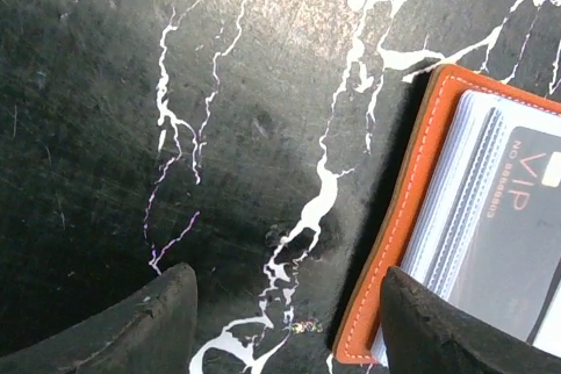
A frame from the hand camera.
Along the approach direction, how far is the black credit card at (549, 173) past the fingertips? around 3 centimetres
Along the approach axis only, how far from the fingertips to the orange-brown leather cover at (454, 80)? around 5 centimetres
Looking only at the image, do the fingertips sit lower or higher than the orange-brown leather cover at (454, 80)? lower
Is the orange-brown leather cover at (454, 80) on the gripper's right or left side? right
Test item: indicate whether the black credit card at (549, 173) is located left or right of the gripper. right
